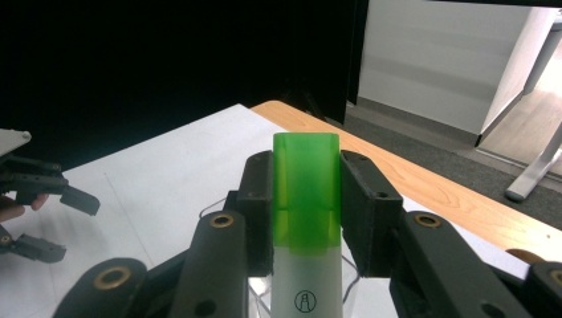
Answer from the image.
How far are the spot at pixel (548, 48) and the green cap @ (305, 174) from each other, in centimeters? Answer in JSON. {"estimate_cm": 240.4}
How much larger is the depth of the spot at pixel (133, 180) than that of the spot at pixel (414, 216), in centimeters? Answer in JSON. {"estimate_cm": 37.9}
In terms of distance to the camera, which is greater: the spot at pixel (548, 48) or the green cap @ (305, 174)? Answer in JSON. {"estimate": "spot at pixel (548, 48)"}
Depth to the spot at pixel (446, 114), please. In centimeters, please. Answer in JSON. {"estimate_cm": 152.9}
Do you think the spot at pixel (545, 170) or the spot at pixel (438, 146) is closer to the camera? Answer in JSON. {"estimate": "spot at pixel (545, 170)"}
